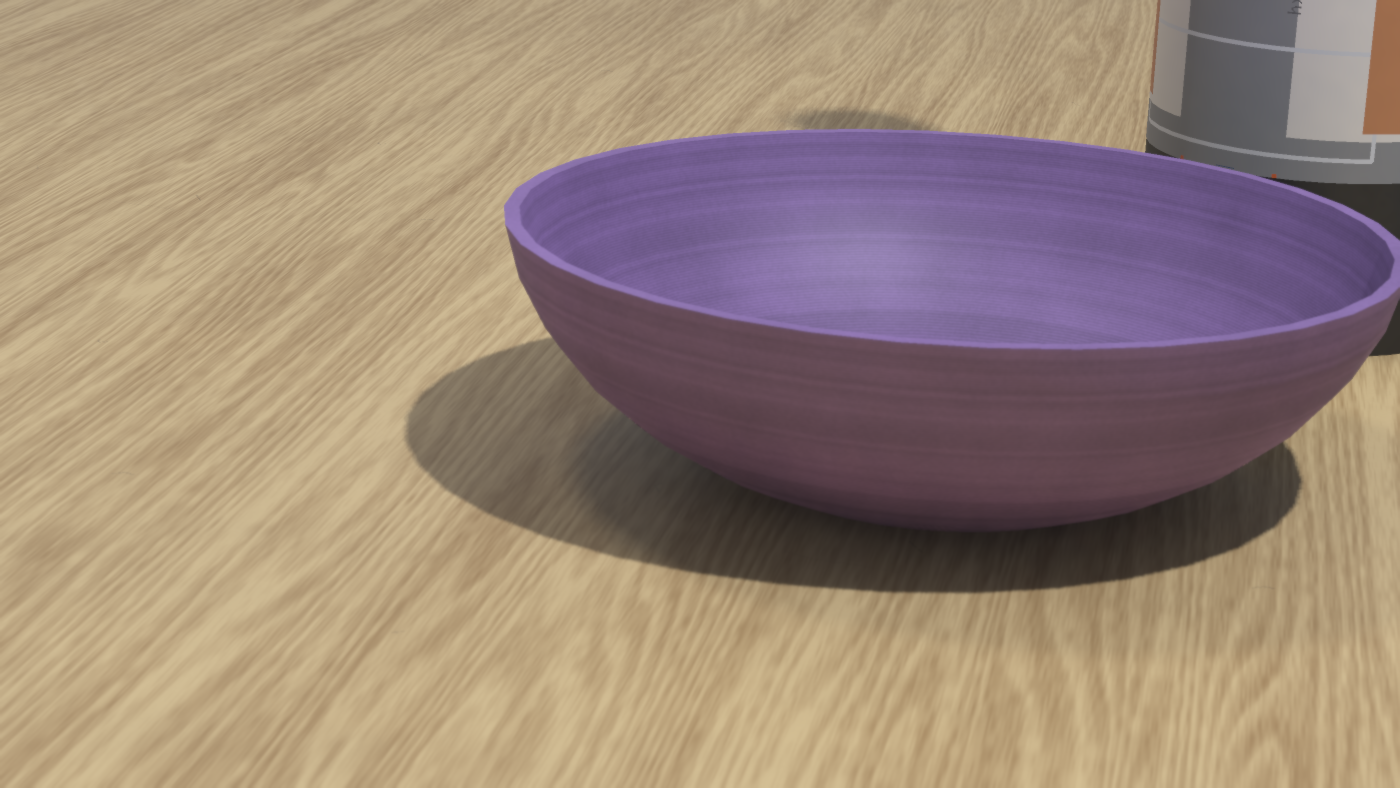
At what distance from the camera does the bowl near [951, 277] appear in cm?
65.4 centimeters or so.
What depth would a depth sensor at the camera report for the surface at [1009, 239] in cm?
Looks like 65.6 centimeters.
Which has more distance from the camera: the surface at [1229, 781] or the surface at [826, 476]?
The farther one is the surface at [826, 476].
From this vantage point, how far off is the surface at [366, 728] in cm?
Depth: 46.2 centimeters.
